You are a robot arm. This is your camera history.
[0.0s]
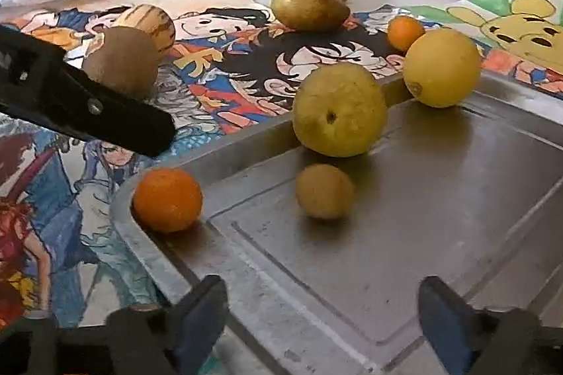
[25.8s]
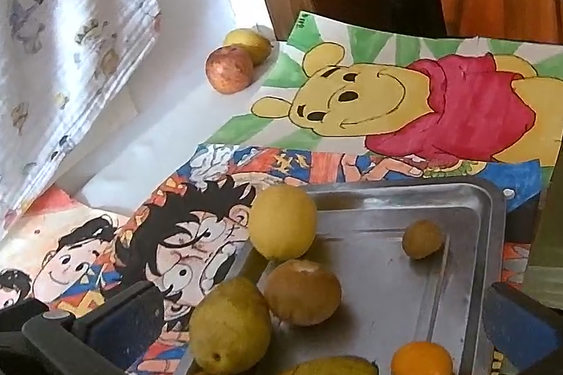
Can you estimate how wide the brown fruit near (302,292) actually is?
1.9 inches

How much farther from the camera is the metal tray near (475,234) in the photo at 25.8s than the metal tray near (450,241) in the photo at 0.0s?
4.1 inches

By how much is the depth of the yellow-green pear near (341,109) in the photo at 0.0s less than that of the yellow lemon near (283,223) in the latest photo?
4.0 inches

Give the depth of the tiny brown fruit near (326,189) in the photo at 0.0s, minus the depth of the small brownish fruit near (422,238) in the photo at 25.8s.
-3.9 inches

